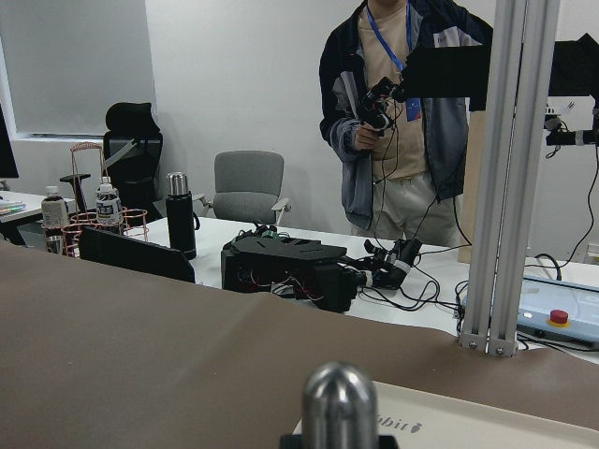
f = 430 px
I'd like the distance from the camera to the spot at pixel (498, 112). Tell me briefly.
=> I'd estimate 49 cm.
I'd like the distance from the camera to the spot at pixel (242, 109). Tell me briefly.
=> I'd estimate 284 cm.
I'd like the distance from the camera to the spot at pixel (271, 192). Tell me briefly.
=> I'd estimate 261 cm.
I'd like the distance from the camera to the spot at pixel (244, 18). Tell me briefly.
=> I'd estimate 266 cm.
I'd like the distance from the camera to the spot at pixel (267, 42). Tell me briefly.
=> I'd estimate 265 cm.
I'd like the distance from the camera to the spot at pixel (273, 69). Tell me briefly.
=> I'd estimate 268 cm.
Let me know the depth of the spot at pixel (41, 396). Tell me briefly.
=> Close to 51 cm.
